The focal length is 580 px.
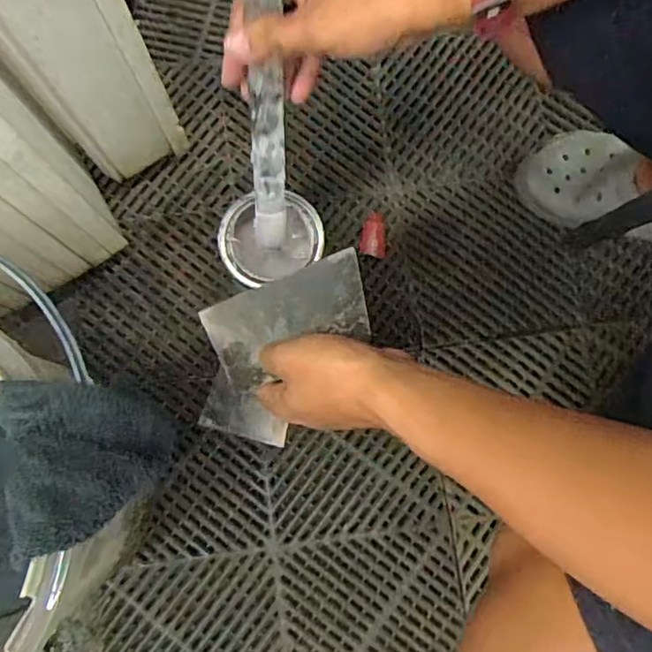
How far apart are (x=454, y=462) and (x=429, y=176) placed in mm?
494

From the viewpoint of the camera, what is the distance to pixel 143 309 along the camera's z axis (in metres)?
0.689

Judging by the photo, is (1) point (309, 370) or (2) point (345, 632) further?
(2) point (345, 632)

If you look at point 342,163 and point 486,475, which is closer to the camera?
point 486,475

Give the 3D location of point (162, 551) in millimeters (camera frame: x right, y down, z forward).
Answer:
(-183, 252, 646)

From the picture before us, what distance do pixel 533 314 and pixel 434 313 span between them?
4.75 inches

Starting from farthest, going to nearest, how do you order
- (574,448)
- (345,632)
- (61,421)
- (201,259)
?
(201,259), (345,632), (61,421), (574,448)

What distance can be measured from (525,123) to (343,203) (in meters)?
0.254

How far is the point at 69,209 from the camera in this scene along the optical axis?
52.9 cm

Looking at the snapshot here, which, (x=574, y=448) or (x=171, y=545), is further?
(x=171, y=545)

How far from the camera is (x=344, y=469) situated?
2.185 feet

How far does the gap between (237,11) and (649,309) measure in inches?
23.02

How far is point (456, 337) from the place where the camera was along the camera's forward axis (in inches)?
27.38

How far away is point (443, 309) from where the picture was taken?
0.698m

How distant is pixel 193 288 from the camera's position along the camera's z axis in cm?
69.2

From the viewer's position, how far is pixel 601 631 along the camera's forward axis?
28.2 centimetres

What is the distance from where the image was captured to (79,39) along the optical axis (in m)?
0.463

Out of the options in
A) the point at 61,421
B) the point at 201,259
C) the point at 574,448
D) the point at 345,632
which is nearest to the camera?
the point at 574,448

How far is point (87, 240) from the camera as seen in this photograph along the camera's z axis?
0.594 meters

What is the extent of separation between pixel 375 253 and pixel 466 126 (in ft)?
0.687

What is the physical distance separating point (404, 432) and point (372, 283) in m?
0.388

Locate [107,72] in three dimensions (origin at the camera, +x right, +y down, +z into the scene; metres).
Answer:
(-0.194, -0.224, 0.513)

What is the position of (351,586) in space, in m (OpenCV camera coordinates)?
(0.028, 0.289, 0.643)
